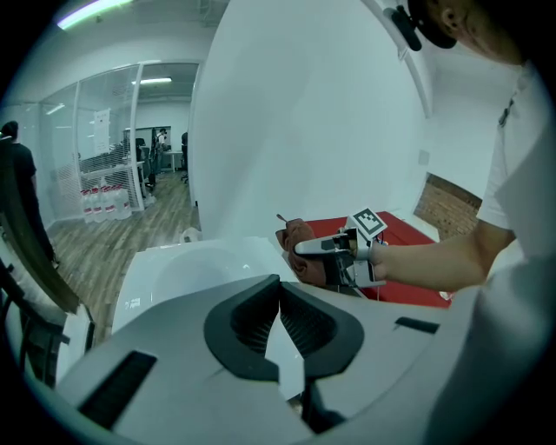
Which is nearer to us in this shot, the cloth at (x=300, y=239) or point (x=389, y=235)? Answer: The cloth at (x=300, y=239), by the look of it.
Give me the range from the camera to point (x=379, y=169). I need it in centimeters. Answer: The depth is 71.6 cm.
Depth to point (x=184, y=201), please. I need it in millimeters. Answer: It's 2150 mm away.
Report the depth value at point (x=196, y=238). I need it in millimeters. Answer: 1314 mm from the camera.
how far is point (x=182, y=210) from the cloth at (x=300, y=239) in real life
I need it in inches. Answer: ~89.7 in
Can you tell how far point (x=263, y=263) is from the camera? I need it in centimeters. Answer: Point (x=263, y=263) sits about 23.8 cm away.
